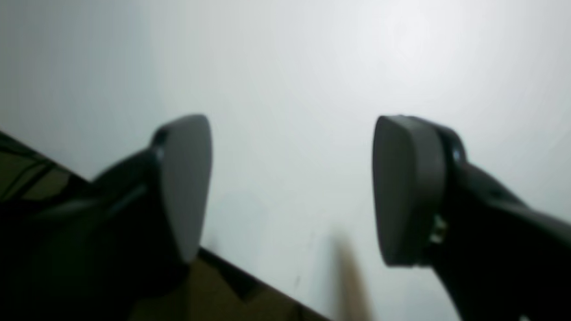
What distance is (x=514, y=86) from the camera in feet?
0.586

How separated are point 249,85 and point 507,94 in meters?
0.147

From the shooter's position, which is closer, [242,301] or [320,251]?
[320,251]

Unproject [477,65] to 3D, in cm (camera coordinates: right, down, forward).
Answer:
(10.3, -5.1, 18.5)

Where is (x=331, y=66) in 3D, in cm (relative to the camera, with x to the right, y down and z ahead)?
(2.8, -5.7, 21.1)

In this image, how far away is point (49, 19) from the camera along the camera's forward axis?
289 millimetres

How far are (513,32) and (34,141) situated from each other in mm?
328

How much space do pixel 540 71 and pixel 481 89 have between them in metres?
0.030

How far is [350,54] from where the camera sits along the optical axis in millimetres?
208

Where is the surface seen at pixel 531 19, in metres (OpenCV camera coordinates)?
(0.129, -0.074, 0.180)

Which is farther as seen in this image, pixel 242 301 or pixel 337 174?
pixel 242 301

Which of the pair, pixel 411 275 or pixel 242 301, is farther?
pixel 242 301

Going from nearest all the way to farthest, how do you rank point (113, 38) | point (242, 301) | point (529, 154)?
point (529, 154) → point (113, 38) → point (242, 301)

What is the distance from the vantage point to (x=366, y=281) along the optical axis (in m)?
0.190

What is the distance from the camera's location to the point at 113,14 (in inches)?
10.66

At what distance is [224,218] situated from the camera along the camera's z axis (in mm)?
218

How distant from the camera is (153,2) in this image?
26.1 cm

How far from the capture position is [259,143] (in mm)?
218

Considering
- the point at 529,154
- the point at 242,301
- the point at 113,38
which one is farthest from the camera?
the point at 242,301

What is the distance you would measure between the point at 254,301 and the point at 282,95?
807mm

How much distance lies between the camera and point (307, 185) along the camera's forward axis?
20.6 centimetres

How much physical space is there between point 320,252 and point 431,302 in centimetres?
6.2
